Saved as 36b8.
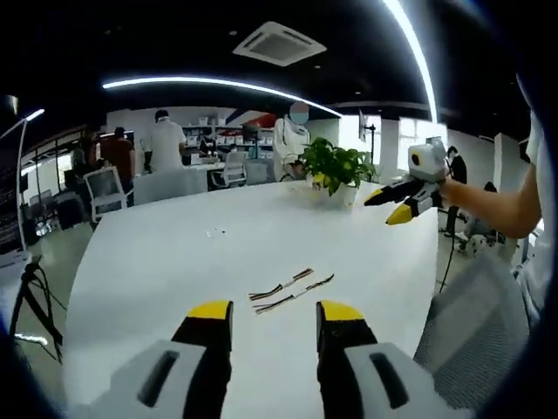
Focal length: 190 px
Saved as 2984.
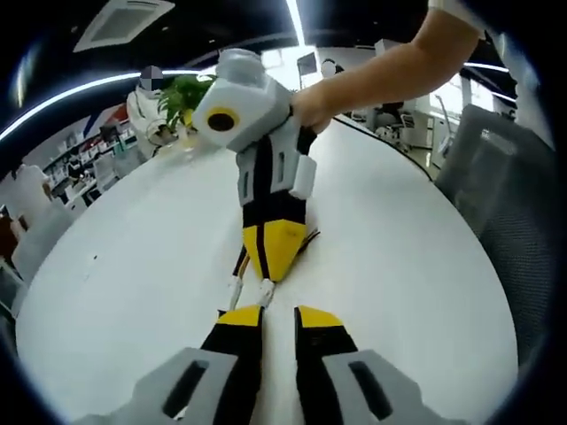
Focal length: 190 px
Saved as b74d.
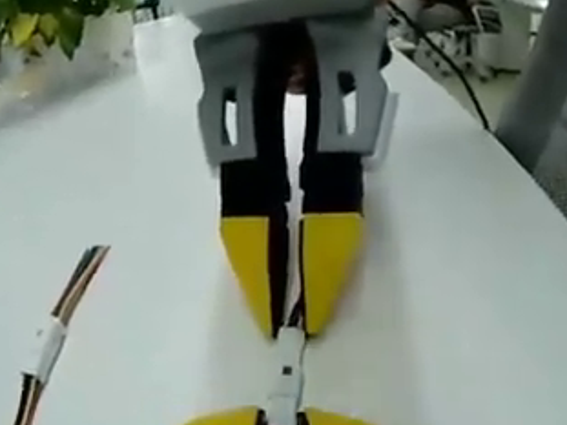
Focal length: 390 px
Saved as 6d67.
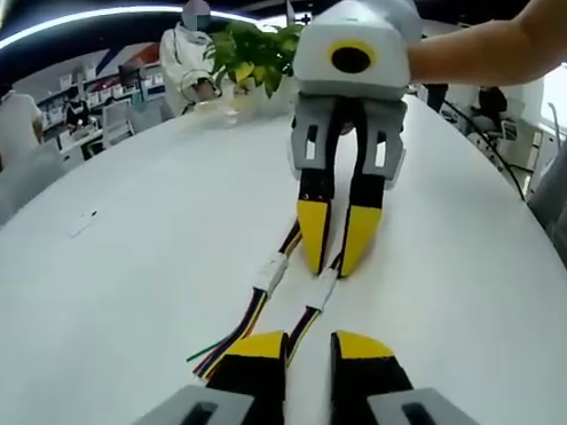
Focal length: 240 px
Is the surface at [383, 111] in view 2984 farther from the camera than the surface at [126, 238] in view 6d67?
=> Yes.
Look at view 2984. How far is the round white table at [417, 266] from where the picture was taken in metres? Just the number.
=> 0.134
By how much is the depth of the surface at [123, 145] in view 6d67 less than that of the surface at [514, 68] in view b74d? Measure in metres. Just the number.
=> 2.115
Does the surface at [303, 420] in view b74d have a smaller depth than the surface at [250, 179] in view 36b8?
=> Yes.
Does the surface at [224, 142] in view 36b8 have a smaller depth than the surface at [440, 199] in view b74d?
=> No.
